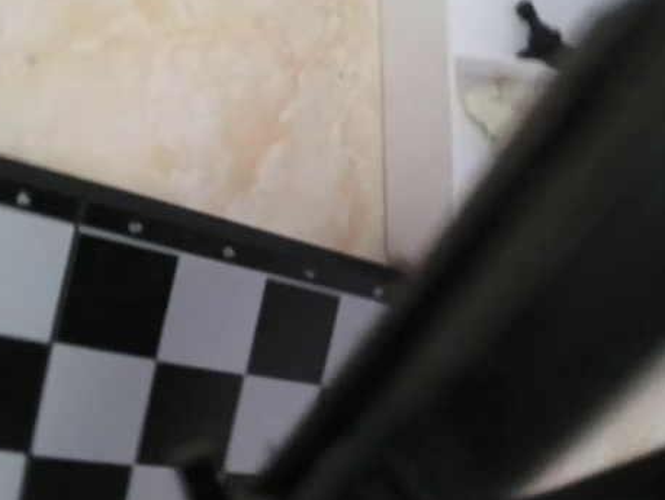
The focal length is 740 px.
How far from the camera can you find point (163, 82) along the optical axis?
8.87 inches

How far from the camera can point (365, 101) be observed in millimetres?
276

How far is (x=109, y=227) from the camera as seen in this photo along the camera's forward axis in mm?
201

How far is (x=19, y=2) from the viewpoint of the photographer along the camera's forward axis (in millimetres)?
196

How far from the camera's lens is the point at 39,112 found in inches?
7.95

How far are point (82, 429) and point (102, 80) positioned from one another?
0.102m

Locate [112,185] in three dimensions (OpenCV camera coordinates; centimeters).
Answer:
(-6.6, -2.0, 21.7)

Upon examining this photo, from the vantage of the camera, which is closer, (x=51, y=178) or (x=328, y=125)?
(x=51, y=178)

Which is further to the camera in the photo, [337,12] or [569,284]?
[337,12]

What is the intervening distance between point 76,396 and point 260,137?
105mm

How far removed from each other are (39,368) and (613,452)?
33.2cm

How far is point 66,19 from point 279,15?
0.250ft

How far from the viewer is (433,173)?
0.853 ft

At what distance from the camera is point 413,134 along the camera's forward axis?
26.7cm

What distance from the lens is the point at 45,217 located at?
189 millimetres

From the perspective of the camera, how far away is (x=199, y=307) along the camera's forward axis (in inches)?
8.63

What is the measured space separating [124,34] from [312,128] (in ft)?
0.249

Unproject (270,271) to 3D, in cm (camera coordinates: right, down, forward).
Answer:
(-2.0, 0.7, 23.5)

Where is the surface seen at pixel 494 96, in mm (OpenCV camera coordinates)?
(69, -65, 308)

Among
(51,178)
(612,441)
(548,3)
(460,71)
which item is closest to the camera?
(51,178)

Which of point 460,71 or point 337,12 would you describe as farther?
point 460,71

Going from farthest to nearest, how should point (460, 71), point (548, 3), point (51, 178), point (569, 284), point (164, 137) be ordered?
point (548, 3) → point (460, 71) → point (164, 137) → point (51, 178) → point (569, 284)
